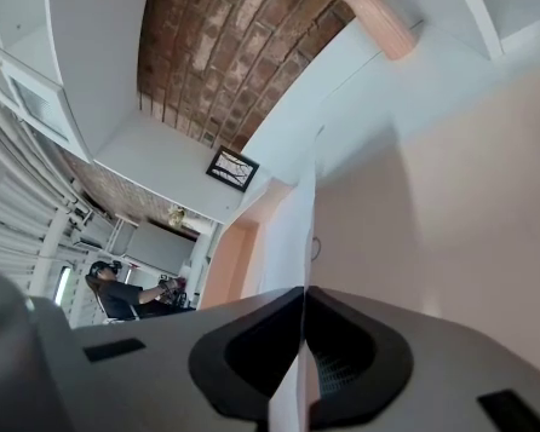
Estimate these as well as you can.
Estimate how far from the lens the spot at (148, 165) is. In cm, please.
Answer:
Estimated at 55.2 centimeters.
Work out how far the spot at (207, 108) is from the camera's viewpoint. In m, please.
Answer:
Approximately 0.582 meters.
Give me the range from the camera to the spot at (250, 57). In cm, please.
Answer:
Approximately 38.9 centimeters.
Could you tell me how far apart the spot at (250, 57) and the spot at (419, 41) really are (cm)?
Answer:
Estimated: 40.0 centimeters.
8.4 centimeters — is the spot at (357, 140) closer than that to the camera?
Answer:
nope
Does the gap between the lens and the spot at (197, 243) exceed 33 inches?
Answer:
yep
